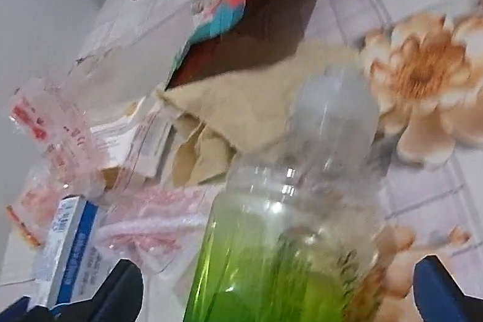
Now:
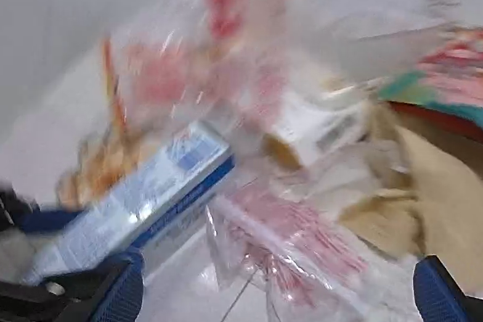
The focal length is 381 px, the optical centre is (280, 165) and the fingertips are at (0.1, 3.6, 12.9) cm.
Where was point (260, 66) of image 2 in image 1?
[73, 134]
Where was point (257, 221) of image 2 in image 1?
[116, 223]
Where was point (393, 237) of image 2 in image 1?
[215, 162]
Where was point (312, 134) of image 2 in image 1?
[132, 149]
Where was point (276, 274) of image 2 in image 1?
[140, 244]
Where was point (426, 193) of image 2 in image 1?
[206, 113]
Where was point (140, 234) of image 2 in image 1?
[58, 289]
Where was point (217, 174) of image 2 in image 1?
[86, 218]
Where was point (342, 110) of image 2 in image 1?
[144, 118]
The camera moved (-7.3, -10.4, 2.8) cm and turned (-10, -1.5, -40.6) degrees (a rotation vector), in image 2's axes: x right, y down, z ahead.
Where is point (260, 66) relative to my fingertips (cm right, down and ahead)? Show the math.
In image 1: (73, 134)
Lens distortion: too large to triangulate
Estimated depth ≈ 27.2 cm
Right of the camera = (x - centre x) × depth / focal length = (260 - 280) × 27.2 / 381 = -1.4 cm
Down from the camera = (y - centre y) × depth / focal length = (66 - 165) × 27.2 / 381 = -7.1 cm
From the fingertips = (right, down, depth) - fingertips = (-1.4, -7.1, 27.2) - (0.1, 3.6, 12.9) = (-1.5, -10.7, 14.3) cm
Between the fingers? no
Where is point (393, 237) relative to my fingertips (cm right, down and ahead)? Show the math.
In image 1: (215, 162)
Lens distortion: small
Without the rotation = (215, 162) rotated by (10, 1.5, 40.6) degrees = (264, 61)
Parallax in y = 61 - 237 = -176 px
Pixels from centre = 61 - 165 = -104 px
Depth = (focal length × move down - pixels from centre × move ahead) / parallax = (381 × (-10.4) - (-104) × 2.8) / (-176) = (-3962.4 - (-291.2)) / (-176) = -3671.2 / (-176) = 20.9 cm
Right of the camera ≈ 6.5 cm
Down from the camera ≈ 4.1 cm
From the fingertips = (right, down, depth) - fingertips = (6.5, 4.1, 20.9) - (0.1, 3.6, 12.9) = (6.4, 0.5, 8.0) cm
Between the fingers? no
